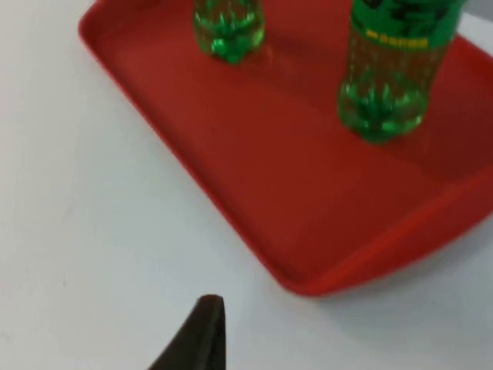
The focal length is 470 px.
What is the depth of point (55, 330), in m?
0.31
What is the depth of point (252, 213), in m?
0.34
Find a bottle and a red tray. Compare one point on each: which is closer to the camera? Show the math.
Bottle: pixel (399, 38), depth ≈ 27.2 cm
Red tray: pixel (334, 210), depth ≈ 33.2 cm
Depths: 27.2 < 33.2
Closer: bottle
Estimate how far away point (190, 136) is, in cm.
37.6
